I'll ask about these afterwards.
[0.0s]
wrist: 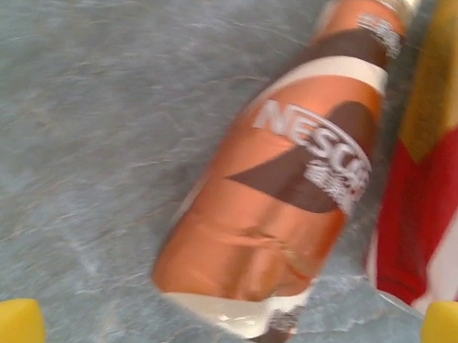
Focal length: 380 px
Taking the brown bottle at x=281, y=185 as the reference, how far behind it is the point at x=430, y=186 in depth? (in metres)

0.024

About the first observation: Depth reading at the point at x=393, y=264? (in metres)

0.155

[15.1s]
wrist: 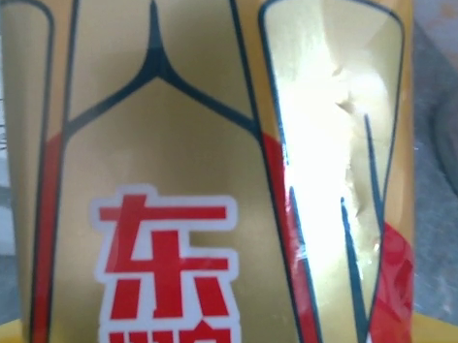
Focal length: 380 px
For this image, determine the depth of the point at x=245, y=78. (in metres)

0.053

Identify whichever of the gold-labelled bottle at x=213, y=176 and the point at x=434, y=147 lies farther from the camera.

point at x=434, y=147

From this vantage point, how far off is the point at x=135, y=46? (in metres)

0.053

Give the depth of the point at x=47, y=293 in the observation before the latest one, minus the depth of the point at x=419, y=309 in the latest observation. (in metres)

-0.180

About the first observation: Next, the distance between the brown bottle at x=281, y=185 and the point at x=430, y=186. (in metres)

0.064

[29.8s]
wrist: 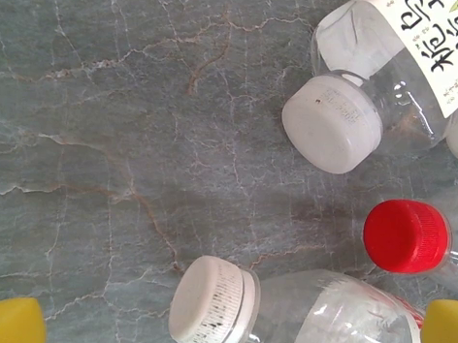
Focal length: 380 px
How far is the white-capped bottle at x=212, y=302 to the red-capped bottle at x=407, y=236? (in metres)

0.085

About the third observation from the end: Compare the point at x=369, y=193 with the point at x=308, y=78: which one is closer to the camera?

point at x=308, y=78

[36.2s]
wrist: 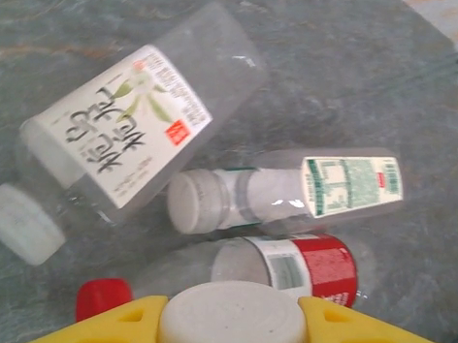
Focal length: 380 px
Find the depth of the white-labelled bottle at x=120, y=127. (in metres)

0.196

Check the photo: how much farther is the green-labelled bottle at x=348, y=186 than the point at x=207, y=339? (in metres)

0.210

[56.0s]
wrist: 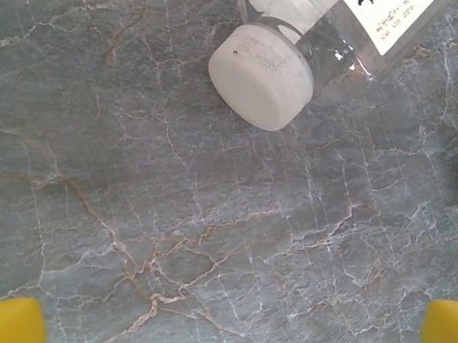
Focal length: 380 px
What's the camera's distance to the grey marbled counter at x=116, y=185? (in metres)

0.156

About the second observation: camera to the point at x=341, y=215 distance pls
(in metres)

0.055

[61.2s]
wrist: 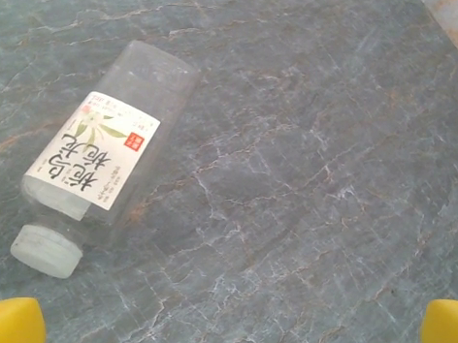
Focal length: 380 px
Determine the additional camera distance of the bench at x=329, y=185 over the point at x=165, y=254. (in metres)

0.088

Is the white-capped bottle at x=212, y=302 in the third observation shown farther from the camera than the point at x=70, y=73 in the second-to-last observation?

No

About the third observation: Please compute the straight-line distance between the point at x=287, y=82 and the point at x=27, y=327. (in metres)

0.147

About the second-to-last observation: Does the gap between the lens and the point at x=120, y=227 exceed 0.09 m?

Yes

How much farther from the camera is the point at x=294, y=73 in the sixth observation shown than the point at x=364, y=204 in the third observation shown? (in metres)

0.243

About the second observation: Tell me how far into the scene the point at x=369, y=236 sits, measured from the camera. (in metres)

0.056

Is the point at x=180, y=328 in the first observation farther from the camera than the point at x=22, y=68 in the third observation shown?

Yes

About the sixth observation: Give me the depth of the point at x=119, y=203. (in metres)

0.248

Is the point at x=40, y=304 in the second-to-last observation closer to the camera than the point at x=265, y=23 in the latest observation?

Yes

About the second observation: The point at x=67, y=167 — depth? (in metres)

0.052

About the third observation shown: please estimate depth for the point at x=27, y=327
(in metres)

0.087

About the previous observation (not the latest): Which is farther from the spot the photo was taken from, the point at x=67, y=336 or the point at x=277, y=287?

point at x=277, y=287

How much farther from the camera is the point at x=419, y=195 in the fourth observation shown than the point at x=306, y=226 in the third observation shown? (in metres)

0.297

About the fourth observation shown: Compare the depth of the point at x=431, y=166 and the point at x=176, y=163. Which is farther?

point at x=431, y=166

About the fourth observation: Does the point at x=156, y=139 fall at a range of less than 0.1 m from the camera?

No

